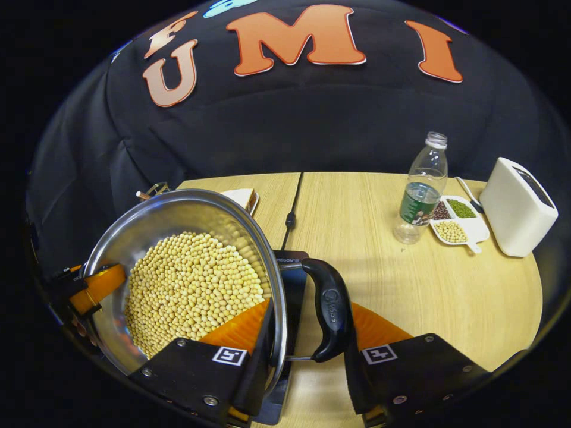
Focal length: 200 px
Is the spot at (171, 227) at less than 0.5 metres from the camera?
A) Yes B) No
A
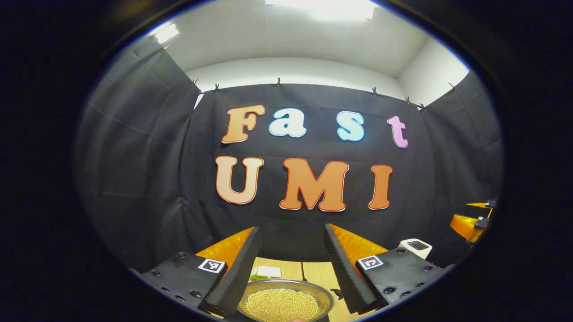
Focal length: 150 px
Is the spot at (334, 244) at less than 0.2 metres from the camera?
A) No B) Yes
B
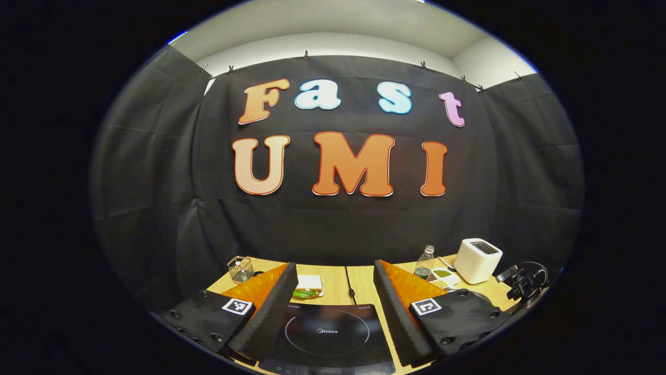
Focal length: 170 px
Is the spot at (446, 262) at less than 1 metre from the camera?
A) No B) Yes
B
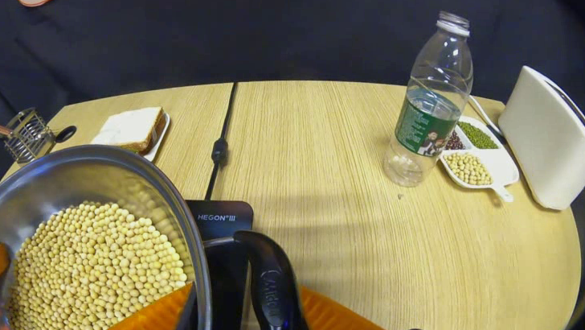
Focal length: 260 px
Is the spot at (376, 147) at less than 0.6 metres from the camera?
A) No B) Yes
B
